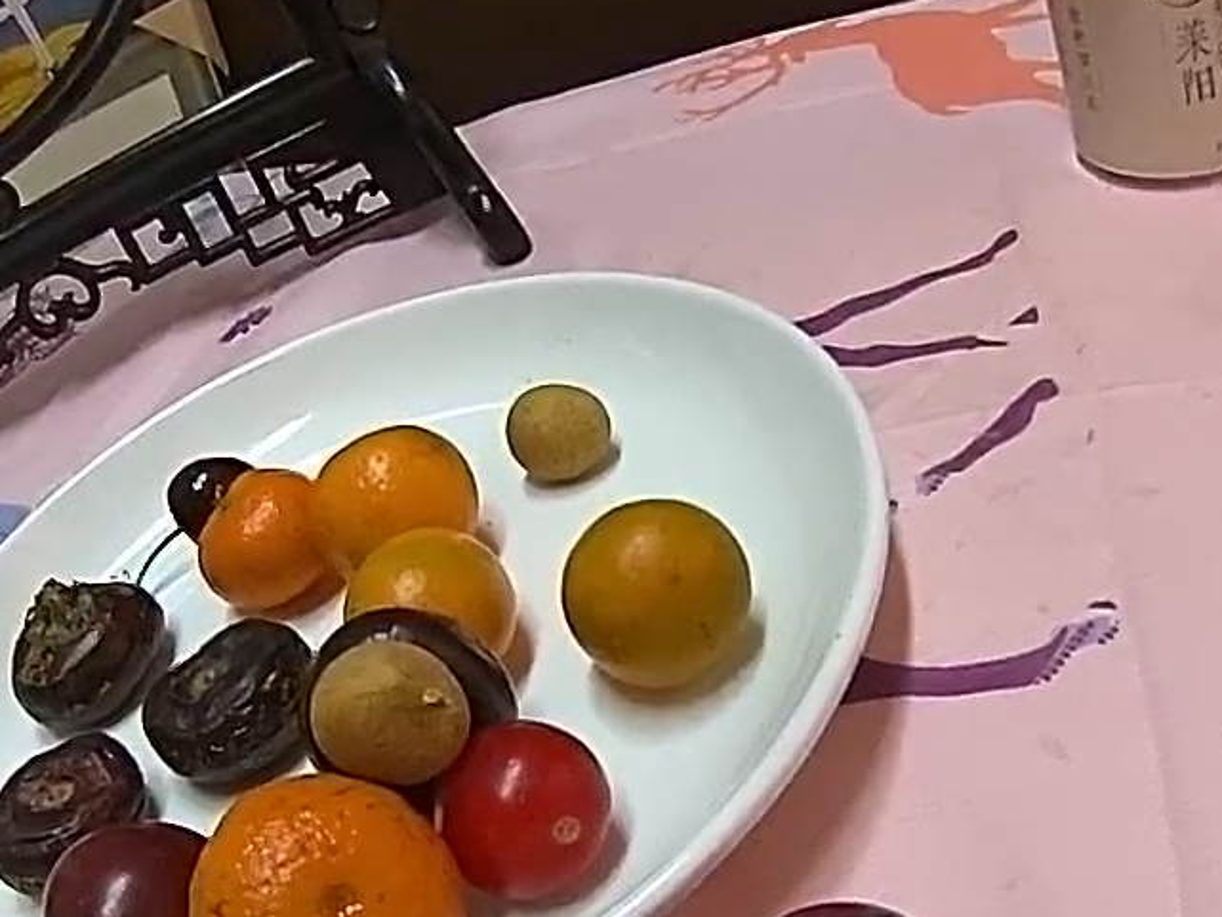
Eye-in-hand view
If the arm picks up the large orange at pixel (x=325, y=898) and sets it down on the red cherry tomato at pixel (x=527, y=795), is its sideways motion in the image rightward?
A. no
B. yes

B

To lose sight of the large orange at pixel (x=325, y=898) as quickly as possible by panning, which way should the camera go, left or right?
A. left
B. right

B

